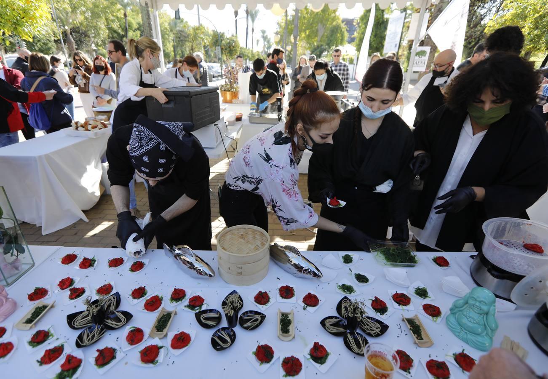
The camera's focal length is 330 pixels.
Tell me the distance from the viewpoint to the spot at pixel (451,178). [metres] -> 1.55
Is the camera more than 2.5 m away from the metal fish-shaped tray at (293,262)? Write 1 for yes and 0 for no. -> 0
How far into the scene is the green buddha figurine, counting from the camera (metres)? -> 1.04
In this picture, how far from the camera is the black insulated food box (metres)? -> 2.31
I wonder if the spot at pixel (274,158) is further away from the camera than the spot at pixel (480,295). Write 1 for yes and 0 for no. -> 1
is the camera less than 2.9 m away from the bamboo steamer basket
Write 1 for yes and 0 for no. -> 1
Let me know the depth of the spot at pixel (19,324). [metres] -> 1.06
